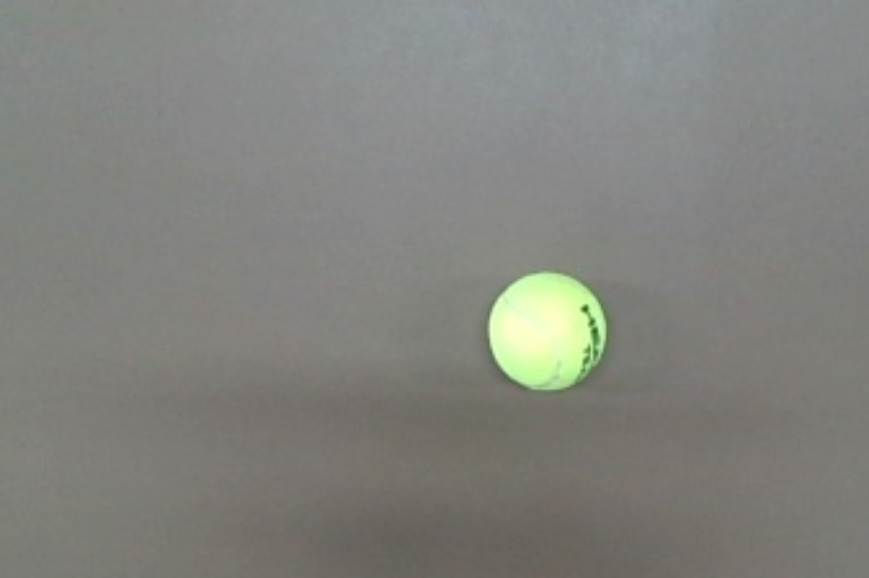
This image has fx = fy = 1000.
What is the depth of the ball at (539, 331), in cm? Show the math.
True size ~ 6.6 cm
Edge pixels: (488, 331), (607, 331)
Size in pixels = 607 - 488 = 119 px
Depth = focal length * true size / size in pixels = 1000 * 6.6 / 119 = 55.5 cm
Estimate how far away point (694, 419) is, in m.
0.603
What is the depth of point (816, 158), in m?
0.570
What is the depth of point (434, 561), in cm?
62.7
